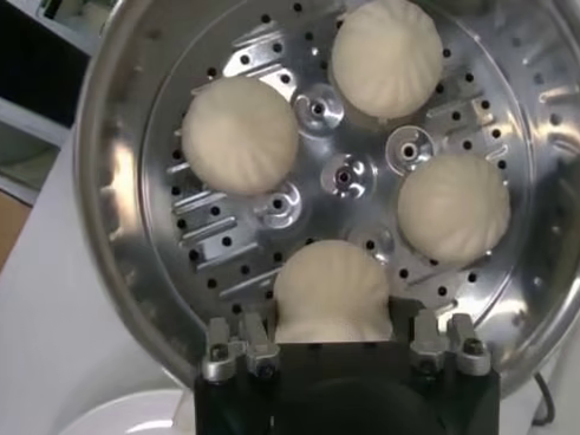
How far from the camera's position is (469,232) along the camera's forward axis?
0.228 meters

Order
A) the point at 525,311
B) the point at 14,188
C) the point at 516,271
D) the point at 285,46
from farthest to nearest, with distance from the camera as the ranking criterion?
the point at 14,188 → the point at 285,46 → the point at 516,271 → the point at 525,311

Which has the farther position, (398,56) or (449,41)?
(449,41)

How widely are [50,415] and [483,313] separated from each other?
17.16 inches

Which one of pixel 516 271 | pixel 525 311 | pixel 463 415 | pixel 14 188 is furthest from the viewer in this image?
pixel 14 188

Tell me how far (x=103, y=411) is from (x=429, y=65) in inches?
16.73

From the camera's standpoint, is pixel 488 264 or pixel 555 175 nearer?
pixel 555 175

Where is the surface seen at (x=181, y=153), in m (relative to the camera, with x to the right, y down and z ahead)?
(-0.075, -0.045, 0.281)

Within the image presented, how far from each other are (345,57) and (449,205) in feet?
0.378

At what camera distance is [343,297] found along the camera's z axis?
23.2 centimetres

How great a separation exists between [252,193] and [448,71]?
0.546 feet

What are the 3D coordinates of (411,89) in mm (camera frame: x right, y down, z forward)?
(77, -81, 242)

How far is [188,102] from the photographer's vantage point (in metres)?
0.281

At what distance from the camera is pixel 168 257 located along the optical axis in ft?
0.893

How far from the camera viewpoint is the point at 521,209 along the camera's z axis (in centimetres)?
25.7

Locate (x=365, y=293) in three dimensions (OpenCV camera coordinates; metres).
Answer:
(0.046, 0.046, 0.232)

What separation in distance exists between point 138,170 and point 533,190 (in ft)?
0.875

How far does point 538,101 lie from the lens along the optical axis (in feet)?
0.806

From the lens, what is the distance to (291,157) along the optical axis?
0.249 metres

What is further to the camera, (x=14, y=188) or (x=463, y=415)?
(x=14, y=188)

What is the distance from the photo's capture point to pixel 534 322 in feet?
0.693

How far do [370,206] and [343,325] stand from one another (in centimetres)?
8.8

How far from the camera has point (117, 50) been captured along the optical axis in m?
0.217
